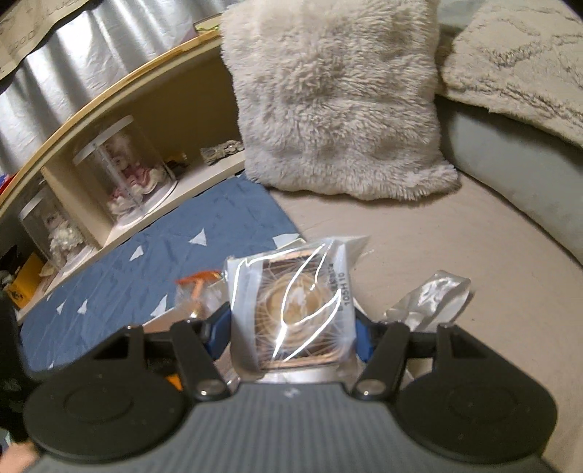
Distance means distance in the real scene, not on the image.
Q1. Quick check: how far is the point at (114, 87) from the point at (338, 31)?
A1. About 41.3 centimetres, straight-line.

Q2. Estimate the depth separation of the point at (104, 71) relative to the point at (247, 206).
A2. Around 10.1 centimetres, I think.

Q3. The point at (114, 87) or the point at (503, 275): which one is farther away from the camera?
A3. The point at (114, 87) is further away.

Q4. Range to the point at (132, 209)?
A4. The point at (132, 209) sits about 55.4 centimetres away.

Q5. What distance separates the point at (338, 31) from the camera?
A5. About 25.8 centimetres from the camera.

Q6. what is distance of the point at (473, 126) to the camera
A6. 28.8 centimetres.

